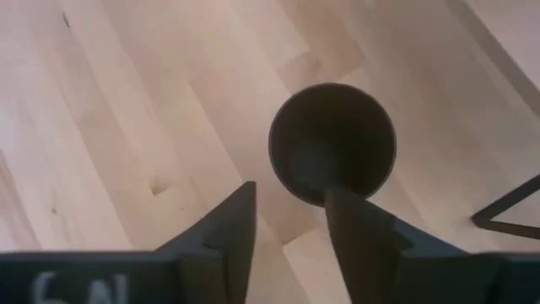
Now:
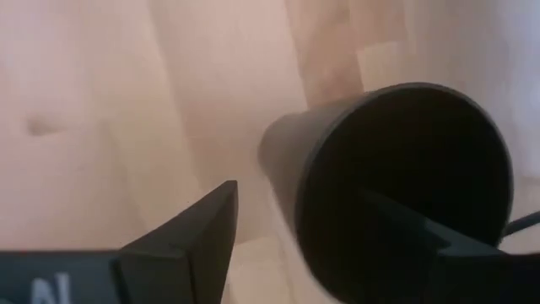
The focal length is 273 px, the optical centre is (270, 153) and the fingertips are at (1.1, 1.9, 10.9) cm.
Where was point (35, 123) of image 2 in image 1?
[154, 187]
